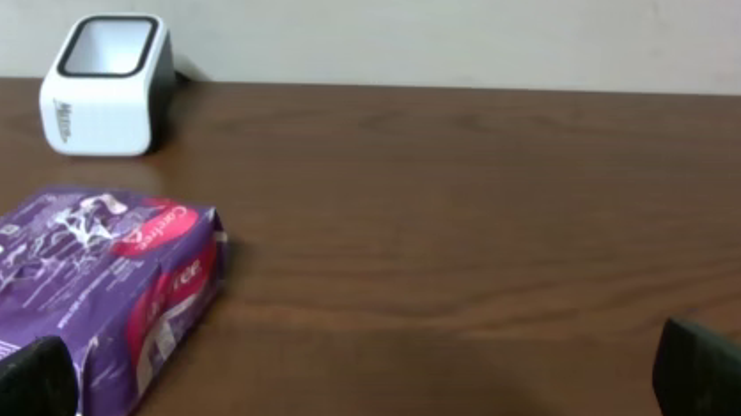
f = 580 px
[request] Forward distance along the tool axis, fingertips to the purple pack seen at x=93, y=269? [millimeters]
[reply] Roughly 156 millimeters ahead of the tips.
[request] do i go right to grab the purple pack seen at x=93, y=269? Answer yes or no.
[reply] no
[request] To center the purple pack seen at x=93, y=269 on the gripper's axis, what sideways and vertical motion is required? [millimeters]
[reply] Move the gripper 125 millimeters left and 85 millimeters down.
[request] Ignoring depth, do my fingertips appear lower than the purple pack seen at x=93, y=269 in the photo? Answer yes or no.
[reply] Yes.
